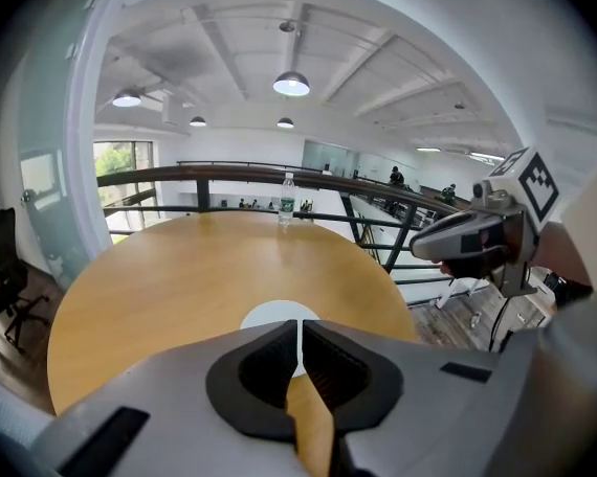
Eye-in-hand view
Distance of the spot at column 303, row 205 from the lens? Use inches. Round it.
roughly 249 inches

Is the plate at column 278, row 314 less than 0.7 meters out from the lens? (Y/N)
Y

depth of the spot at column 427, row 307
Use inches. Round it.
roughly 62 inches

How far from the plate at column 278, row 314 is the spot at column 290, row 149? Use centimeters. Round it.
roughly 692 centimeters

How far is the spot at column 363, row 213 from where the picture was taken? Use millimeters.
roughly 5923 millimeters

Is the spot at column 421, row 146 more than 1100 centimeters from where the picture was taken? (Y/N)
N

